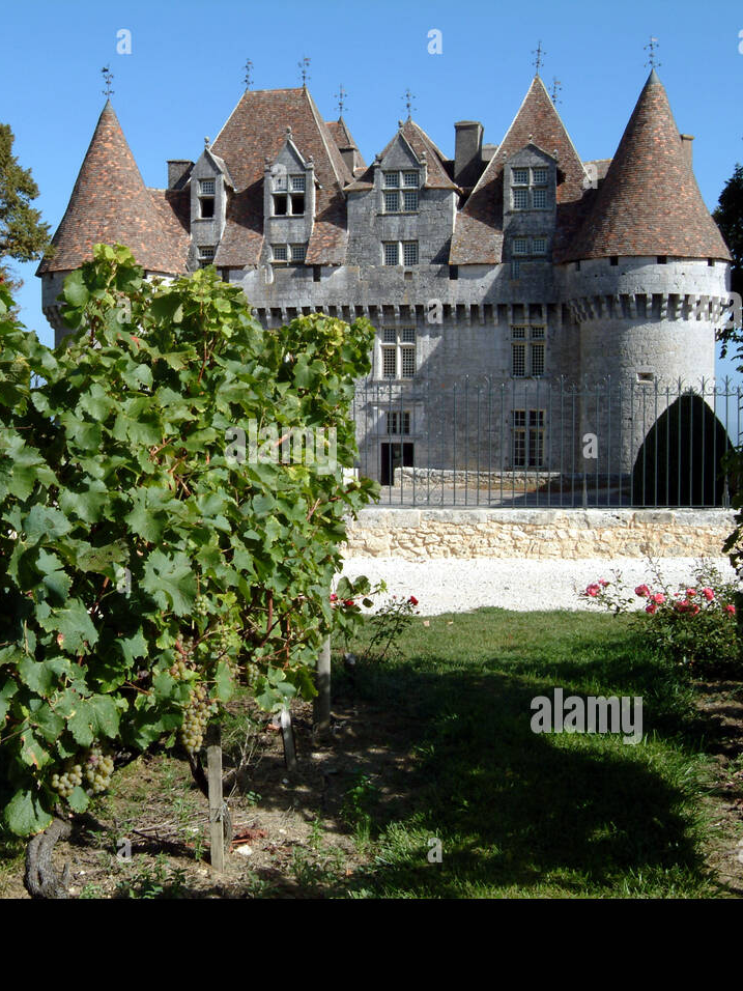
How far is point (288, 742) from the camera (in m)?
5.430
